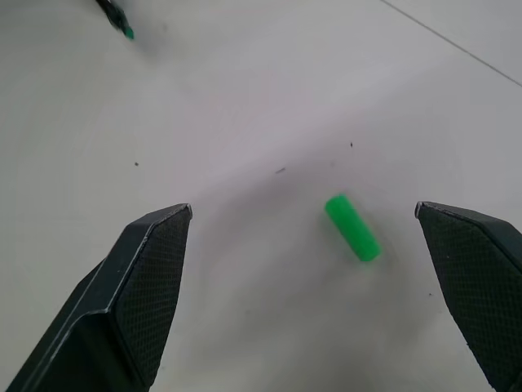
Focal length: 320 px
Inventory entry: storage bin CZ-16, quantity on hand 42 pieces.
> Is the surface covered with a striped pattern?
No, it's plain and pale.
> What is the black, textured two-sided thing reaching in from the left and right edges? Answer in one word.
Gripper
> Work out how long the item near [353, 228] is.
close to 1.4in
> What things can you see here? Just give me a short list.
Small green cylinder-like piece, black gripper fingers, dark green-tipped object, pale surface
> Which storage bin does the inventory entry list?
The entry lists storage bin CZ-16.
